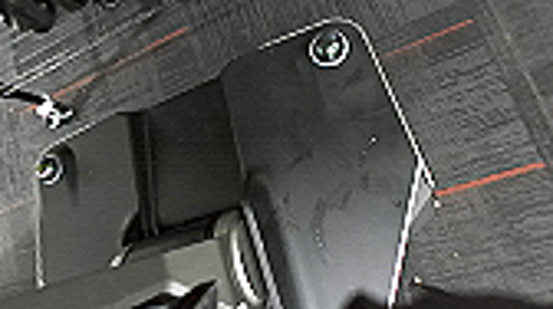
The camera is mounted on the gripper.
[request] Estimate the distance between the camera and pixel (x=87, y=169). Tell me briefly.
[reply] The depth of pixel (x=87, y=169) is 51.7 cm.
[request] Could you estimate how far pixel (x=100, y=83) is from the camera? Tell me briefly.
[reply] Pixel (x=100, y=83) lies at roughly 87.2 cm from the camera.
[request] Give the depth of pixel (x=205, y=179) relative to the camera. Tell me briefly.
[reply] The image puts pixel (x=205, y=179) at a depth of 47.2 cm.
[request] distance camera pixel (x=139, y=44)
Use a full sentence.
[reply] Seen from the camera, pixel (x=139, y=44) lies at a depth of 84.4 cm.
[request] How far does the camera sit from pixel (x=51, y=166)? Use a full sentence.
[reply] Seen from the camera, pixel (x=51, y=166) lies at a depth of 52.7 cm.
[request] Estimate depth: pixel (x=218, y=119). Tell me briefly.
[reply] From the lens, pixel (x=218, y=119) is about 49.7 cm away.
